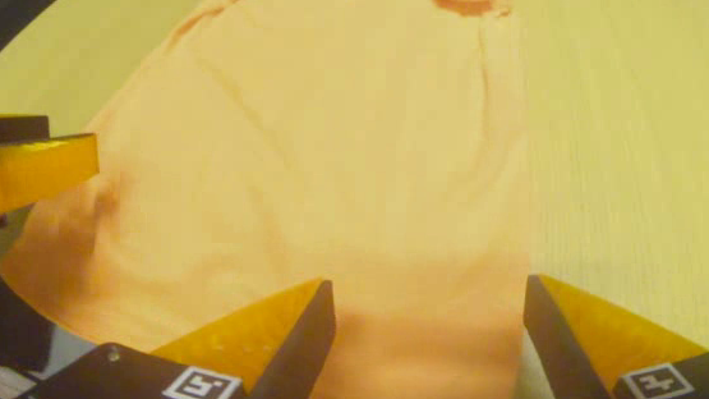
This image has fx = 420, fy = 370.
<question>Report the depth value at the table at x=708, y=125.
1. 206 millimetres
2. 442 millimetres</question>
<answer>1. 206 millimetres</answer>
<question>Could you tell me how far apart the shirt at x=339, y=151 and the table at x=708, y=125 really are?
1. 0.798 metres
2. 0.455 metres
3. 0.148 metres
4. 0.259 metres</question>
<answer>4. 0.259 metres</answer>
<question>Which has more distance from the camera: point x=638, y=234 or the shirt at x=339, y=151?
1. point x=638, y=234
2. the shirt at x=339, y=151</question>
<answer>2. the shirt at x=339, y=151</answer>
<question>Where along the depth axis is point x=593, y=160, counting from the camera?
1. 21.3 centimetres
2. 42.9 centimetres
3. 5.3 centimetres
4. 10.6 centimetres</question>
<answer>1. 21.3 centimetres</answer>
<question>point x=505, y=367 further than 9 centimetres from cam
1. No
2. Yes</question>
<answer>2. Yes</answer>
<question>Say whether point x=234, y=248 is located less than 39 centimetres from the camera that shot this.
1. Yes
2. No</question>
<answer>1. Yes</answer>
